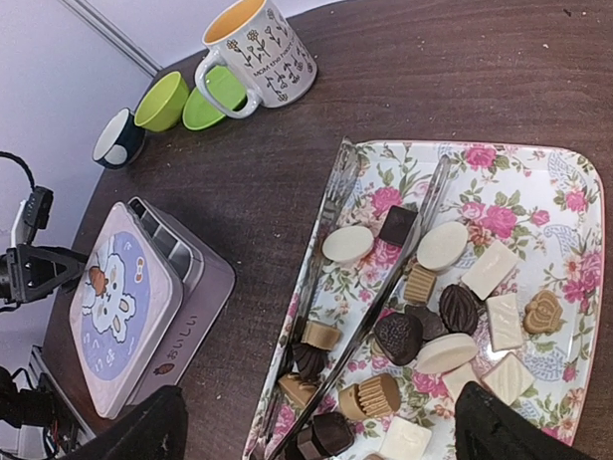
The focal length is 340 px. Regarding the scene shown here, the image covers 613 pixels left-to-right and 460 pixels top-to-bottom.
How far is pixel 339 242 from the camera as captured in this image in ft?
0.83

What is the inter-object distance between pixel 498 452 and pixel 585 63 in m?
0.34

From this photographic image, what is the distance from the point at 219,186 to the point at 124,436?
348 mm

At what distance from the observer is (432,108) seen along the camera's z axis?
11.17 inches

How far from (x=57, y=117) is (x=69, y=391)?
0.55m

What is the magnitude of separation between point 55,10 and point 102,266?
2.149ft

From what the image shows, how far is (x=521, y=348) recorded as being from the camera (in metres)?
0.17

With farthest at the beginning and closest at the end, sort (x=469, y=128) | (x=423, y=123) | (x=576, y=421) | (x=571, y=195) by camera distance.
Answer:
(x=423, y=123), (x=469, y=128), (x=571, y=195), (x=576, y=421)

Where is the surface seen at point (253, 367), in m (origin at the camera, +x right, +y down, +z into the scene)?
(-0.046, 0.118, 0.272)

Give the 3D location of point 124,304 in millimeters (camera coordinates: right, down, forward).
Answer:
(-181, 74, 299)

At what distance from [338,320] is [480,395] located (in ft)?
0.56

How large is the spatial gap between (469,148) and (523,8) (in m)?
0.23

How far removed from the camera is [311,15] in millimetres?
464

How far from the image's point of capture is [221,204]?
1.228 ft

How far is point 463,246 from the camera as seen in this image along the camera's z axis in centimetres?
20.5

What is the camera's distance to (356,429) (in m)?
0.20

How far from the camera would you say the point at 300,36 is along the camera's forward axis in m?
0.45

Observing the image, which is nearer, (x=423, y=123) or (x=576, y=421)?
(x=576, y=421)

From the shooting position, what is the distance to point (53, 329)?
51.2 cm

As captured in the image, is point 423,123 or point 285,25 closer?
point 423,123

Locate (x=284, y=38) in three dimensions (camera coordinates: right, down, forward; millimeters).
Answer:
(-25, -203, 320)

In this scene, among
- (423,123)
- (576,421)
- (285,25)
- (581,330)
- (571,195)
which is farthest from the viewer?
(285,25)

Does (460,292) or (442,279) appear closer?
(460,292)
